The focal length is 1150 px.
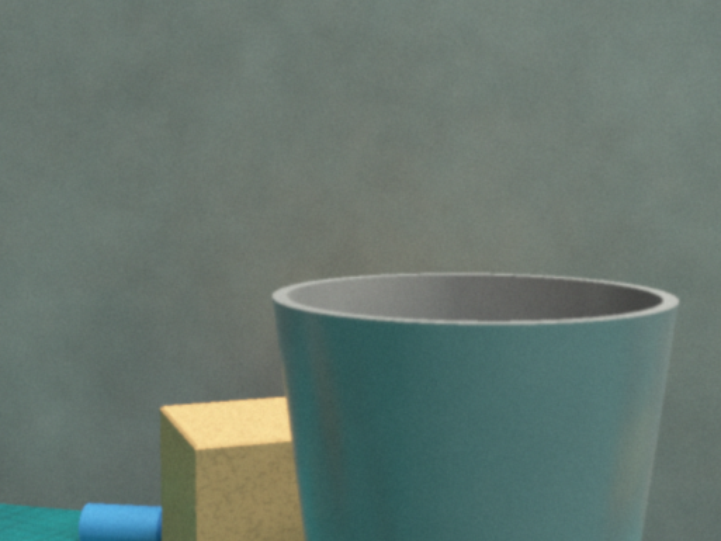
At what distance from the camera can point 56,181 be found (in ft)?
1.376

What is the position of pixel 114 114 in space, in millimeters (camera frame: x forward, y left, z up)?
(411, 88, 56)

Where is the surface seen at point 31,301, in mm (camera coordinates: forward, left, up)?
(427, 122, -11)

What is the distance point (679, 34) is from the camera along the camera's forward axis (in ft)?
1.183

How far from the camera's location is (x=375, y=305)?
280mm

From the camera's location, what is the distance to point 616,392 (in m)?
0.215

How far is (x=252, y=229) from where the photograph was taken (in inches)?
15.85

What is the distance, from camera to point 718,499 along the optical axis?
37.2cm

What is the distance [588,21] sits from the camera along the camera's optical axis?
1.205 ft

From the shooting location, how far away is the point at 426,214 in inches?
15.22

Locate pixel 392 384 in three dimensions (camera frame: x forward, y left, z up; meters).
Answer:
(0.211, -0.006, -0.021)

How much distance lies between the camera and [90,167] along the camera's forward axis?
41.6 cm
